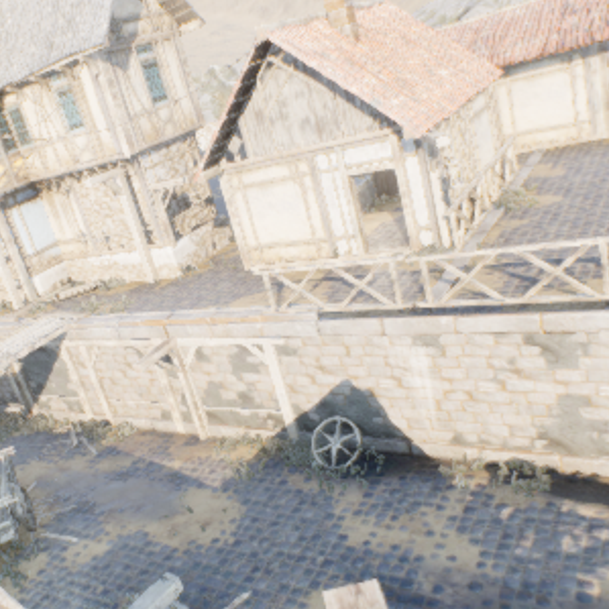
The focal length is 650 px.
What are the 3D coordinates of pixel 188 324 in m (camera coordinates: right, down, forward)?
(-2.96, 0.50, 15.91)

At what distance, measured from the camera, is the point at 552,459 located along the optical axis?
13.2 meters

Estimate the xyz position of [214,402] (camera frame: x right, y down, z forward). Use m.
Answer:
(-2.42, 2.54, 16.74)

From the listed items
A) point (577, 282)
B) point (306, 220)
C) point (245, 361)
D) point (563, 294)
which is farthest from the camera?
point (306, 220)

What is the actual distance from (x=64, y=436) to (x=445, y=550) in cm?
1216

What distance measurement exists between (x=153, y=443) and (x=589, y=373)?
35.3ft

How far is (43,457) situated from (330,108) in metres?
12.5

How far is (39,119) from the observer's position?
19383 millimetres

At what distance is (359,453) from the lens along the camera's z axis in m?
14.6

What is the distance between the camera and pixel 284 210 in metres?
17.6

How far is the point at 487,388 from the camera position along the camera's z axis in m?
13.2

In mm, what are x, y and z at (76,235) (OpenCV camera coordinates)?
(-8000, -2422, 21690)

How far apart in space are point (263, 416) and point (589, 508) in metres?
7.14

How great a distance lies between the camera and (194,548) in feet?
43.0

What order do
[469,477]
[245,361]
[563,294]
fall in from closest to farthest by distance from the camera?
[563,294] → [469,477] → [245,361]

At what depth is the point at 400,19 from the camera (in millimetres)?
20114

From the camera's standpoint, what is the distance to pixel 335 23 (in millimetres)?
16907

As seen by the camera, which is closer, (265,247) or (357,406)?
(357,406)

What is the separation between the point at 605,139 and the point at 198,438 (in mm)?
15813

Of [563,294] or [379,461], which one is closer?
[563,294]

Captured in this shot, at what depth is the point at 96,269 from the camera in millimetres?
21670

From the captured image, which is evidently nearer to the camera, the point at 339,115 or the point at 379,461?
the point at 379,461

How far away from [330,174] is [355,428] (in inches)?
248
